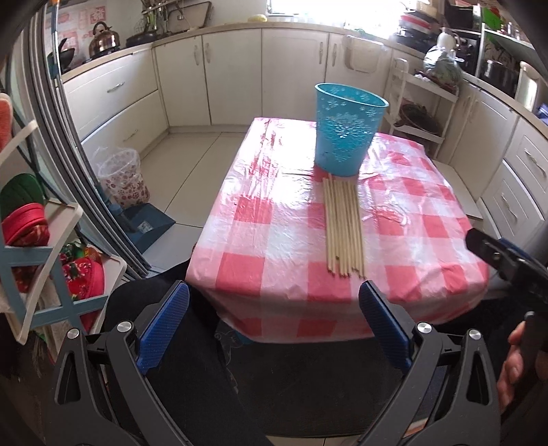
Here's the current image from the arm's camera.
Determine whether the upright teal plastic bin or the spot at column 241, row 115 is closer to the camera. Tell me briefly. The closer one is the upright teal plastic bin.
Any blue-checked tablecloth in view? No
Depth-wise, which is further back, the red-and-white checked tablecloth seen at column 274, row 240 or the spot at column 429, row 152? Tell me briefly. The spot at column 429, row 152 is more distant.
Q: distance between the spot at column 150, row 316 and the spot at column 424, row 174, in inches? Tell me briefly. Roughly 22.4 in.
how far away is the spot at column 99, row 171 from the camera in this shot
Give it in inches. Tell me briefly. It's about 28.4 in away.
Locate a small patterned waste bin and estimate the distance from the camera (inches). column 123, row 178, 29.5 in
